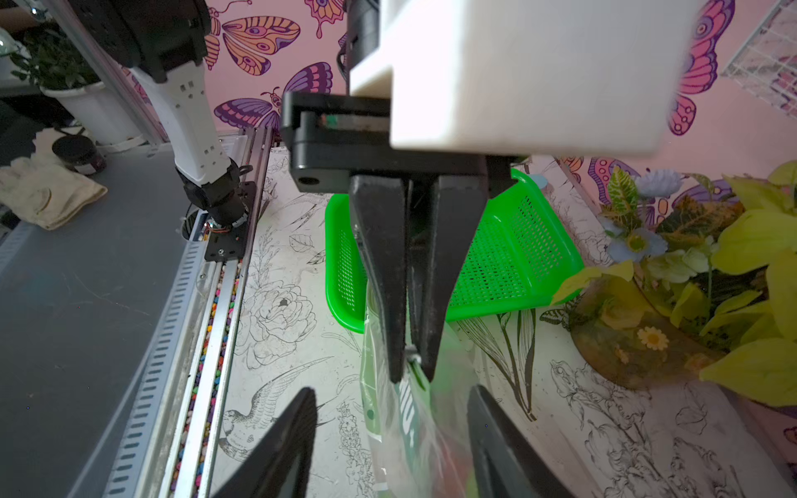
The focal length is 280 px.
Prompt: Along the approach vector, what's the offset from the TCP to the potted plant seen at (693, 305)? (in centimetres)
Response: 17.6

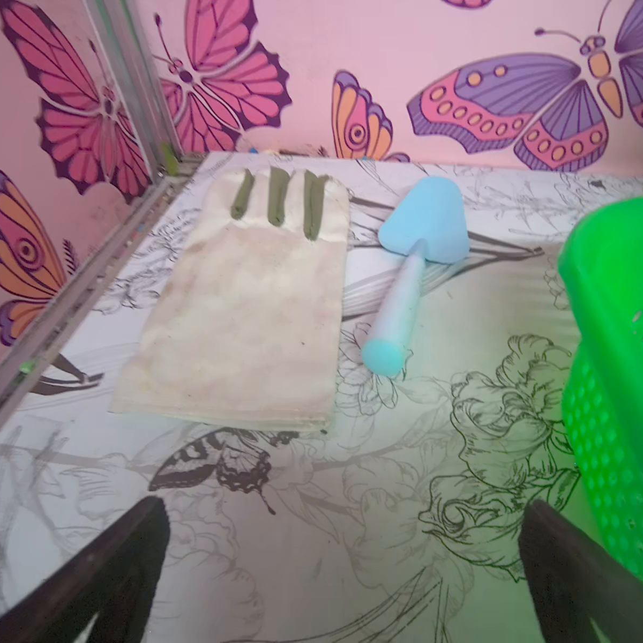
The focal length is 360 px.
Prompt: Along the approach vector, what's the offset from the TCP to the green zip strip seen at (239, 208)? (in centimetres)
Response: 25.7

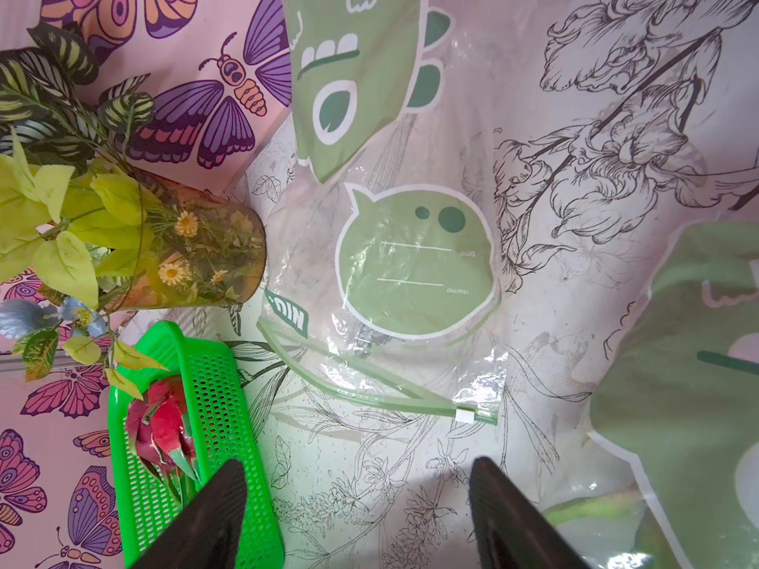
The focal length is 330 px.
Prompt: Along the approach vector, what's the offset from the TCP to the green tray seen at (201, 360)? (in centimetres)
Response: 30.0

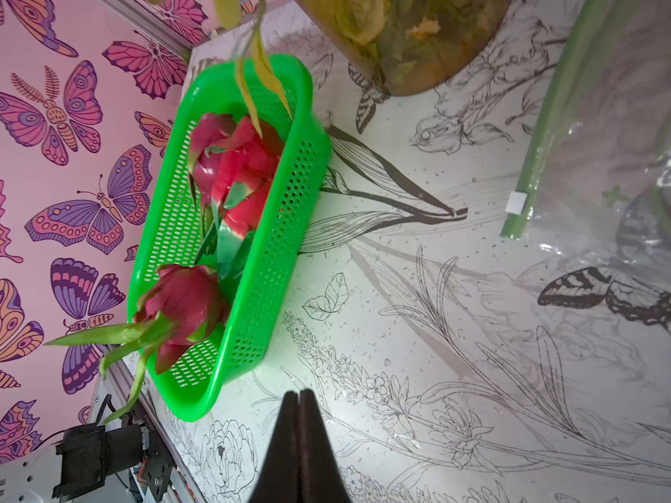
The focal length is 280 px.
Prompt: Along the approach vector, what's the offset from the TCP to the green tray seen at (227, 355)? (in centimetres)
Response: 13.7

